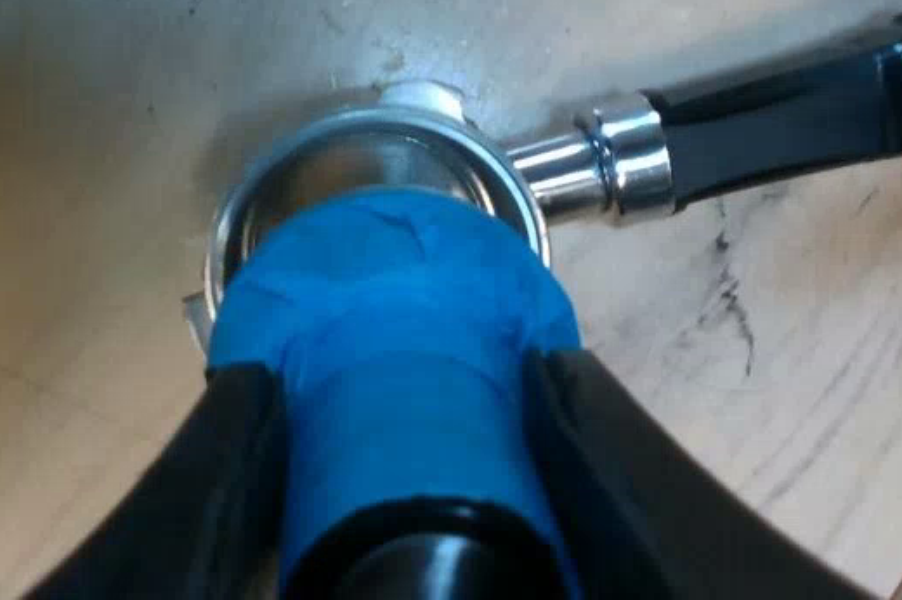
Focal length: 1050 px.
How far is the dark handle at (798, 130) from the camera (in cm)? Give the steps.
Physical size ≈ 2.1 cm
Edge pixels: (781, 63), (809, 171)
Size in the image = sqrt((809 - 781)^2 + (171 - 63)^2) = 112 px
Depth = focal length * physical size / size in the image = 1050 * 2.1 / 112 = 19.7 cm
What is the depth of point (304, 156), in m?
0.18
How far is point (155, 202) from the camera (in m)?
0.21
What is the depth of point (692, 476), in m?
0.09
